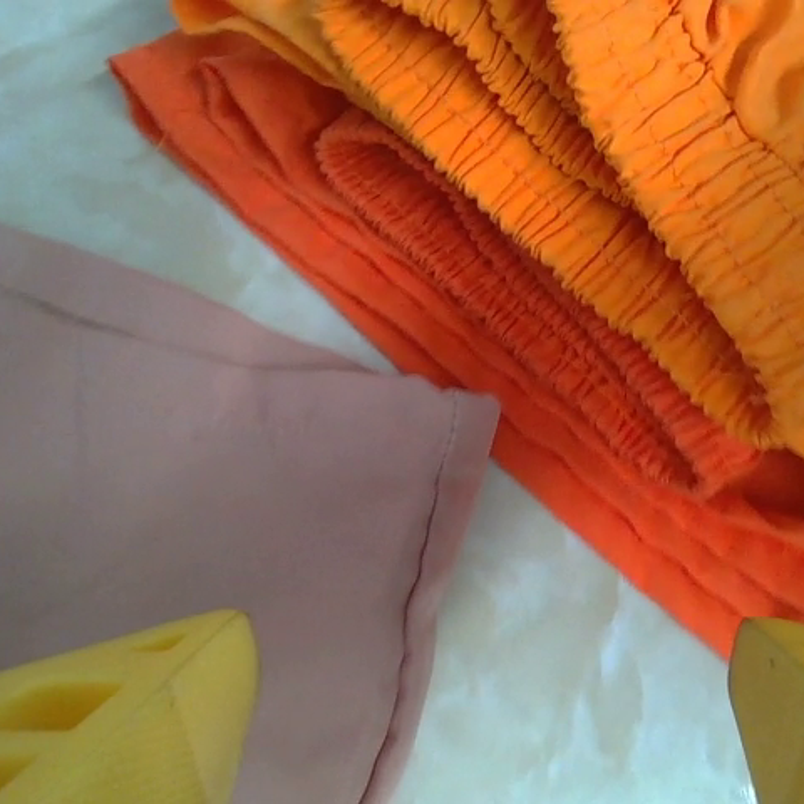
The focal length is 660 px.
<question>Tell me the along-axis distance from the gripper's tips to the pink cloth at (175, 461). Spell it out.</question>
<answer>Nine centimetres</answer>
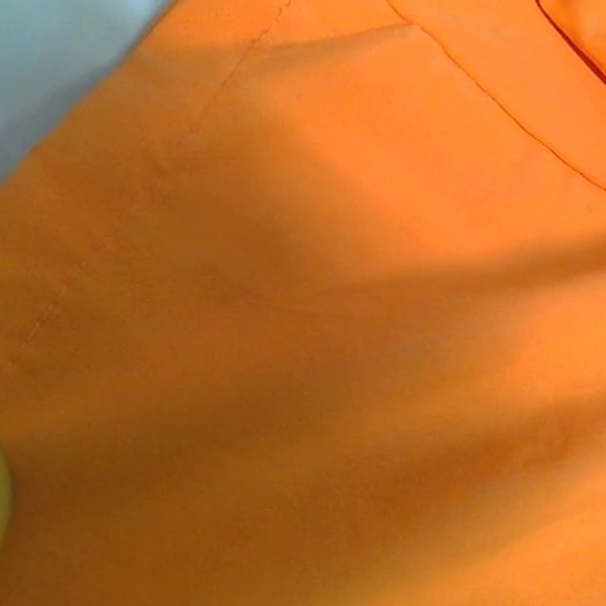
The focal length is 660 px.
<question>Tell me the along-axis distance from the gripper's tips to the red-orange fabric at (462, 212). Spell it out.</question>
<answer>Eight centimetres</answer>
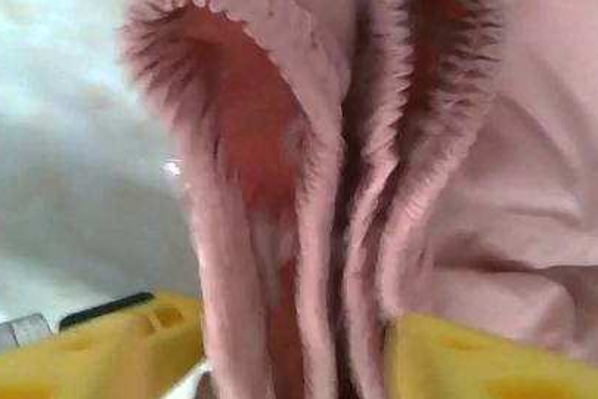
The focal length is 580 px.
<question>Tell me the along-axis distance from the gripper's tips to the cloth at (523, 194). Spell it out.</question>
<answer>Eleven centimetres</answer>
